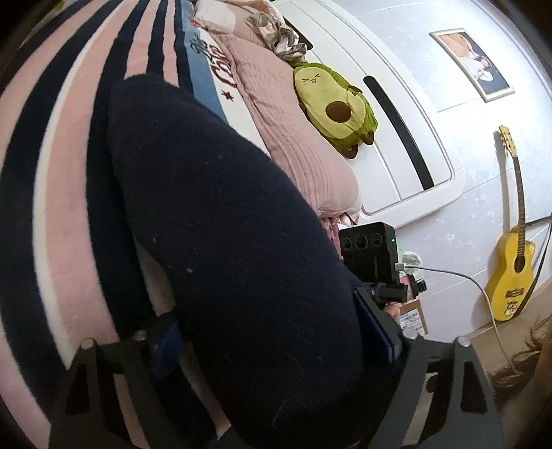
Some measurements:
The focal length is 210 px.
Seen from the camera, of the point at <331, 356> and the point at <148, 294> the further one is the point at <148, 294>.
The distance between the lens and the point at <121, 304> is 10 centimeters.
Measured point to point, the point at <378, 76> and the point at <121, 304> are 106 centimeters apart.
Between the point at <123, 250> and the point at <354, 165>, the object deeper in the scene is the point at <354, 165>.
From the lens, the point at <378, 76> is about 64 centimeters away.
The distance between the lens and the point at <313, 182> is 38 centimeters.
